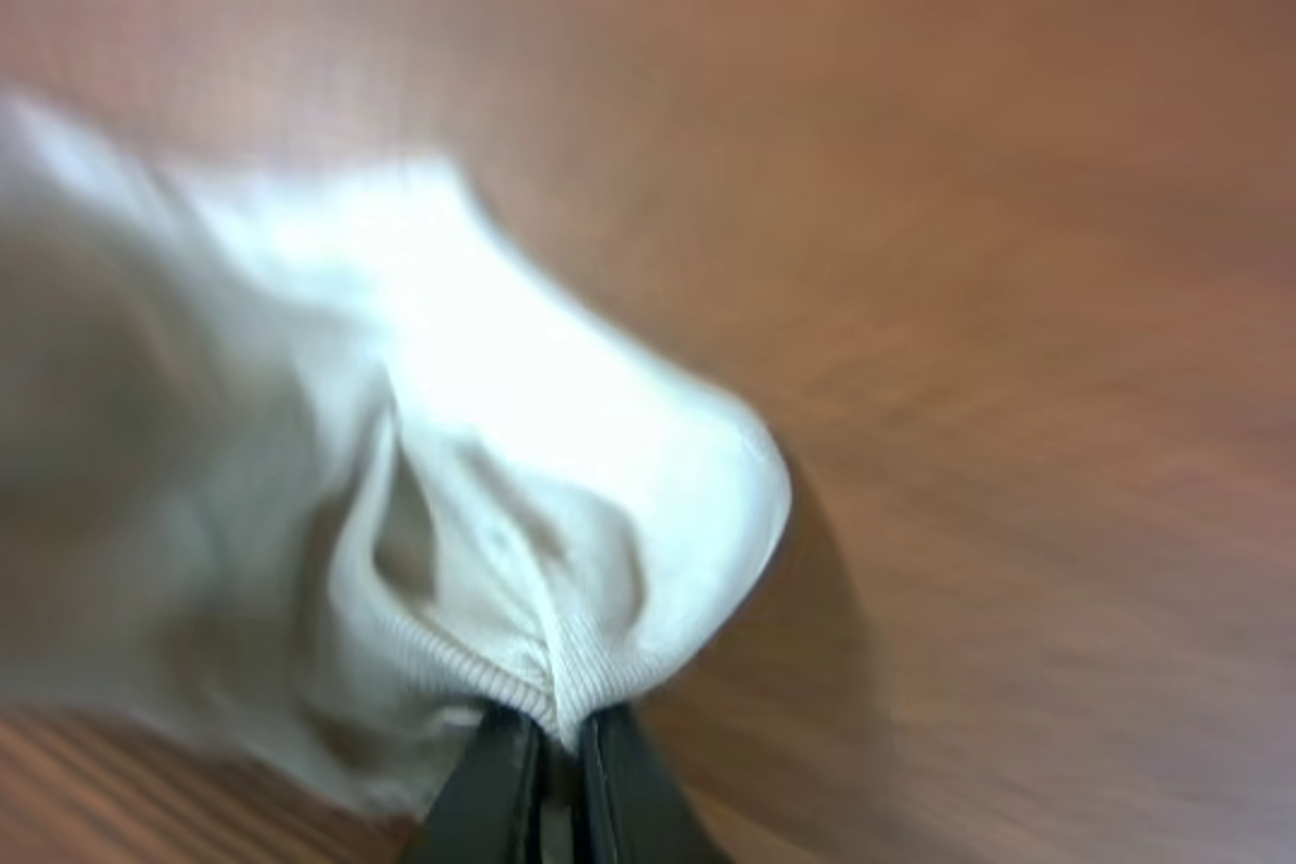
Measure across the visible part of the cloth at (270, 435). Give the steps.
Actual size ~ 13.1 cm
Endpoints: (208, 741), (323, 177)
Apparent size = sqrt((323 - 208)**2 + (741 - 177)**2) = 576 px
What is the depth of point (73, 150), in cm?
20.3
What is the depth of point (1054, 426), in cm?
15.0
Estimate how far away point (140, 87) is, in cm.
20.7
